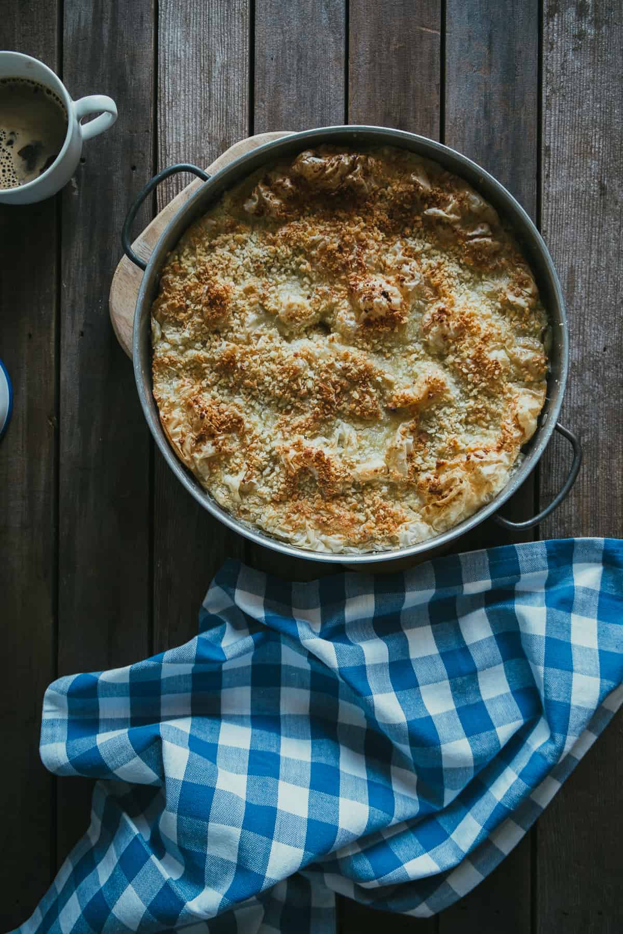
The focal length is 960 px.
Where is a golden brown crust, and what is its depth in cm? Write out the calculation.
Pixel: (348, 351)
Edge pixels: (323, 147), (376, 547)
Size in the image = sqrt((376 - 323)^2 + (547 - 147)^2) = 403 px
Actual size ≈ 26.7 cm
Distance = focal length * actual size / size in the image = 960 * 26.7 / 403 = 63.6 cm
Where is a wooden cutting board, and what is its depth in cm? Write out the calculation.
Pixel: (151, 236)
Edge pixels: (110, 319), (282, 130)
Size in the image = sqrt((282 - 110)^2 + (319 - 130)^2) = 256 px
Actual size ≈ 17.9 cm
Distance = focal length * actual size / size in the image = 960 * 17.9 / 256 = 67.1 cm
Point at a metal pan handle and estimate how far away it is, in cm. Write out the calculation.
Pixel: (560, 491)
Edge pixels: (516, 531), (579, 439)
Size in the image = sqrt((579 - 516)^2 + (531 - 439)^2) = 112 px
Actual size ≈ 7.5 cm
Distance = focal length * actual size / size in the image = 960 * 7.5 / 112 = 64.3 cm
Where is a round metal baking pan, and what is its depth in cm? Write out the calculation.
Pixel: (354, 141)
Edge pixels: (130, 212), (578, 443)
Size in the image = sqrt((578 - 130)^2 + (443 - 212)^2) = 504 px
Actual size ≈ 33.0 cm
Distance = focal length * actual size / size in the image = 960 * 33.0 / 504 = 62.9 cm
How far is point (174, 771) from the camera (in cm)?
66.7
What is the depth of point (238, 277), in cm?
64.6
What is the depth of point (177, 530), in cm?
71.5
